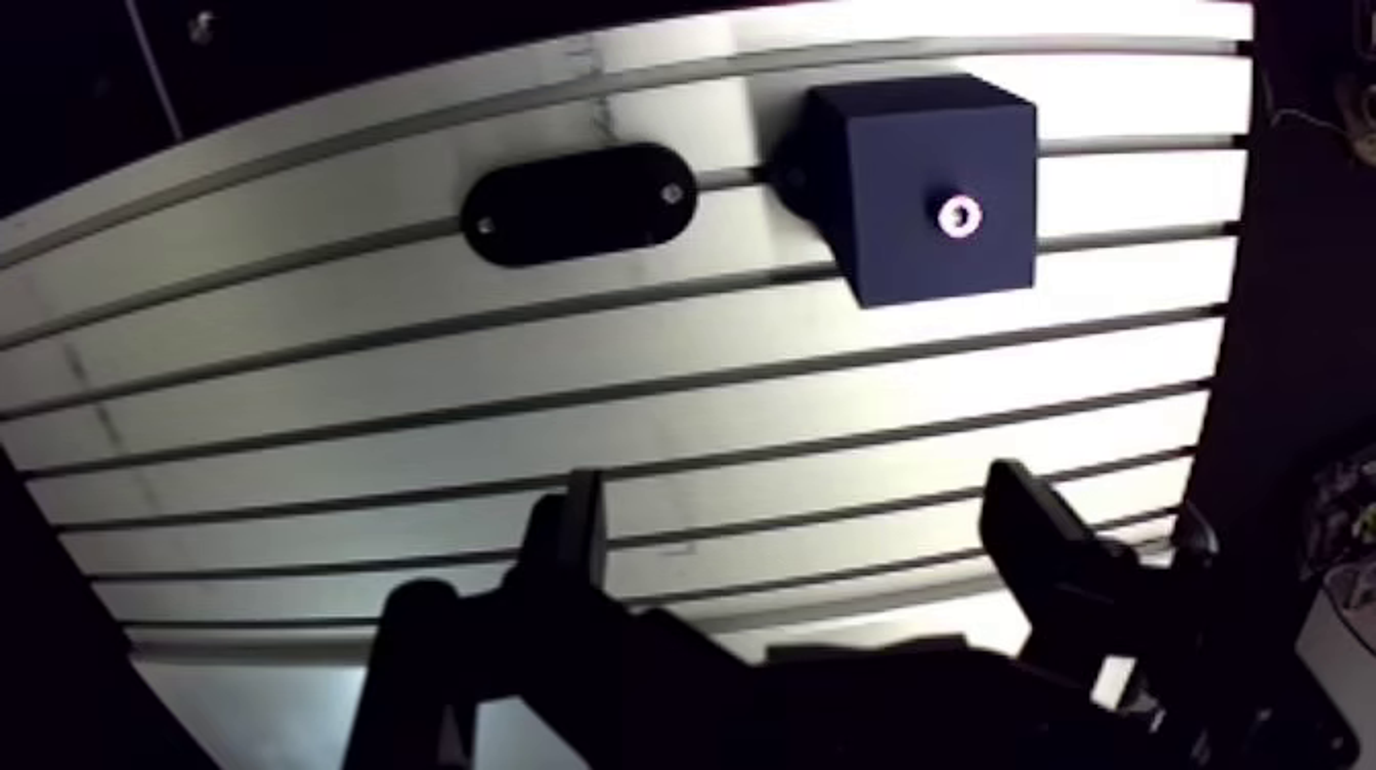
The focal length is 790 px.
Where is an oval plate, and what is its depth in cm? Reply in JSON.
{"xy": [580, 203], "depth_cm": 32.8}
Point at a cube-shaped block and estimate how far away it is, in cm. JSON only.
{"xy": [924, 183], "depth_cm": 26.4}
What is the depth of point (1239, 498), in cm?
166.4
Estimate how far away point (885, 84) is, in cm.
29.8
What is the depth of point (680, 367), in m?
0.38
